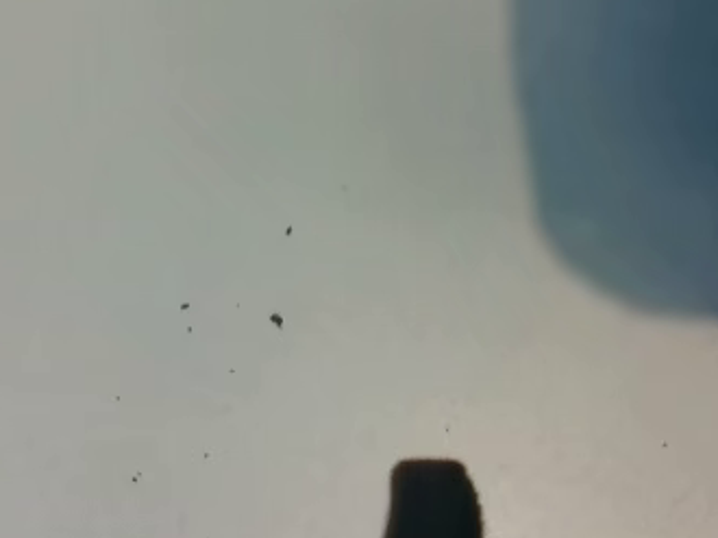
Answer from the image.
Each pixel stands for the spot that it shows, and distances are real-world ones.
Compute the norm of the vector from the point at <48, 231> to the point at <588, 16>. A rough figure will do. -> 5 in
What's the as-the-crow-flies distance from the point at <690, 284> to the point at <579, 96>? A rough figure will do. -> 2 in
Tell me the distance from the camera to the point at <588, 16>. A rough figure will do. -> 9 in
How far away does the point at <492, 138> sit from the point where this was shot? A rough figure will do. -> 10 in
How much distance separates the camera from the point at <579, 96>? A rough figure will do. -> 10 in
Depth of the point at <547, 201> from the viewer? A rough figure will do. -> 10 in
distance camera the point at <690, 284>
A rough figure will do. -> 10 in
